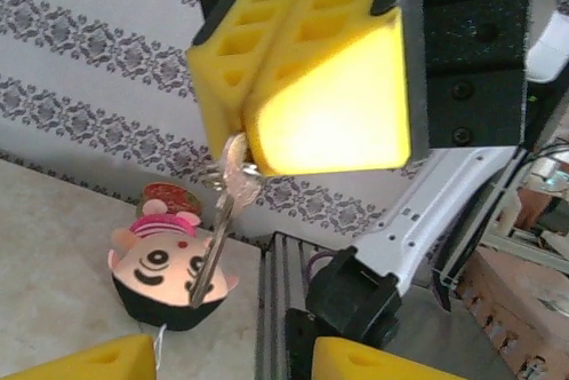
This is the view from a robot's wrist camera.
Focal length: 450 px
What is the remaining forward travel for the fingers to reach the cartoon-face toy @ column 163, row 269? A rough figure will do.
approx. 0.30m
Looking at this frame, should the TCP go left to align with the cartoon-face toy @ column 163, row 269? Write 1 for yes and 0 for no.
1
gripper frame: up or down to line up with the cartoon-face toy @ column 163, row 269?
down
